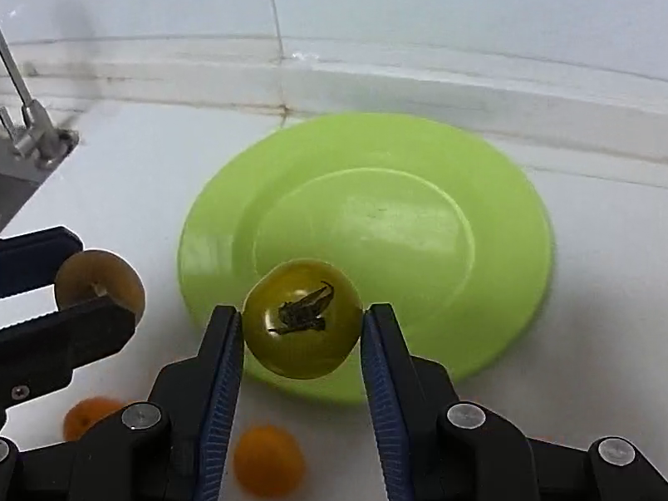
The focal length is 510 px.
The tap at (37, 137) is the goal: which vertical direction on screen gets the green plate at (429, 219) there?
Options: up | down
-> up
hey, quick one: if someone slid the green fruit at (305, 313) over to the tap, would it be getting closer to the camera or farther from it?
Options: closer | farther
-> farther
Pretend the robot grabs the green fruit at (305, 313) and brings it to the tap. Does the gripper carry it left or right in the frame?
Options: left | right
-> left
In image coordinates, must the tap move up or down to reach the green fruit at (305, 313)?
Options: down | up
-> down
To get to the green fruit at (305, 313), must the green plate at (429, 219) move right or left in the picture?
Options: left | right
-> left
